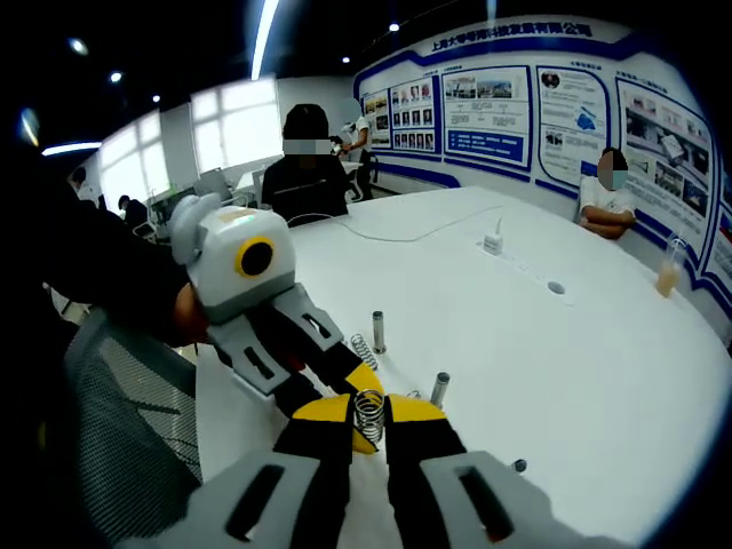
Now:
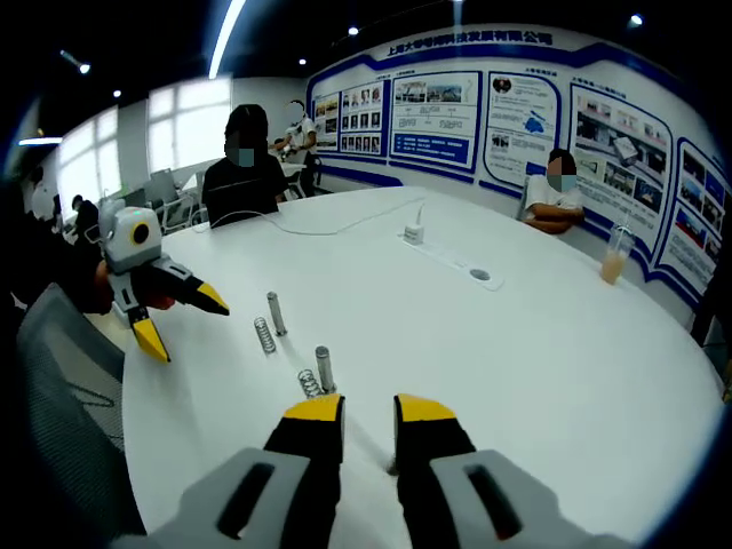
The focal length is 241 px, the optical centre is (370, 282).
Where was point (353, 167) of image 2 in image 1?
[410, 165]
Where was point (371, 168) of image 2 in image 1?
[427, 166]
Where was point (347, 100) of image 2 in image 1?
[396, 96]
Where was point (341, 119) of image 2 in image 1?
[392, 116]
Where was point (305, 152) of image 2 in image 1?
[361, 150]
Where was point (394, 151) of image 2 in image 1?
[448, 148]
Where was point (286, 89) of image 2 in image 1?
[331, 88]
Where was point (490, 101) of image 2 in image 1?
[540, 96]
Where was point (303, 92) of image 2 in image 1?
[350, 89]
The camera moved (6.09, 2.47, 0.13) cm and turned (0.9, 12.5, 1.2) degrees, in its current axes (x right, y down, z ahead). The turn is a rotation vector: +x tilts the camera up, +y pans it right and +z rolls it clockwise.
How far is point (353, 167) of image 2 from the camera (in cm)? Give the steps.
In image 1: (410, 165)
Lens distortion: too large to triangulate
Depth by eye: about 330.9 cm
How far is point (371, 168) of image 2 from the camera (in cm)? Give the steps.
In image 1: (427, 166)
Lens distortion: too large to triangulate
Depth by eye: about 304.1 cm
